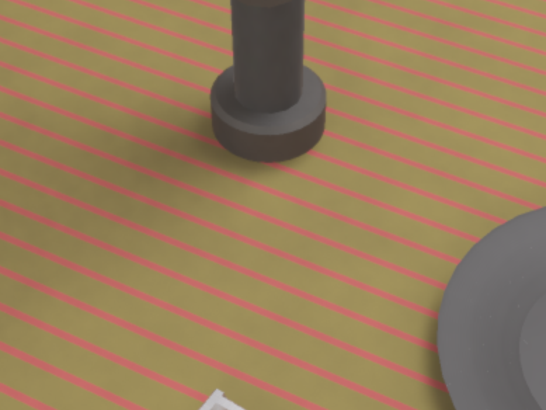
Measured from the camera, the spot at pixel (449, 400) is 0.561 m away.
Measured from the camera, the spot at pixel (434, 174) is 0.683 m away.
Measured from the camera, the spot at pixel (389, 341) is 0.589 m away.
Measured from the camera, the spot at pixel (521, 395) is 0.555 m away.
